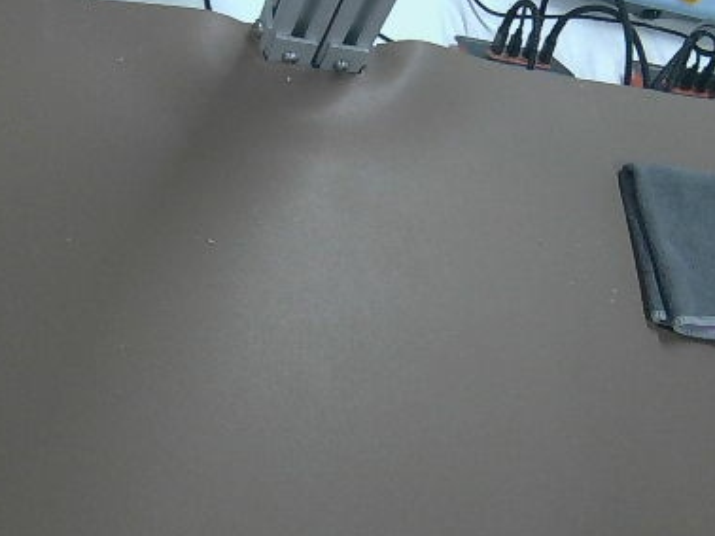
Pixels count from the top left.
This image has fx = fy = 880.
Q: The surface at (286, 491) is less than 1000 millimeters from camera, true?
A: yes
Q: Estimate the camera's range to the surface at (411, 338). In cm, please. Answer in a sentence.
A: From where the picture was taken, the surface at (411, 338) is about 48.7 centimeters away.
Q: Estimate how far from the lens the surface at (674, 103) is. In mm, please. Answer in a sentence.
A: The distance from the camera to the surface at (674, 103) is 653 millimeters.
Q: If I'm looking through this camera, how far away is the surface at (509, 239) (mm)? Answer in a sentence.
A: The surface at (509, 239) lies at roughly 542 millimeters from the camera.
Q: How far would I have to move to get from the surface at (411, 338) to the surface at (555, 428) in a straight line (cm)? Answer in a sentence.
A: Between the surface at (411, 338) and the surface at (555, 428), the distance is 9.5 centimeters.
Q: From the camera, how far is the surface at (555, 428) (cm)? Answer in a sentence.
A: From the lens, the surface at (555, 428) is about 49.2 centimeters away.
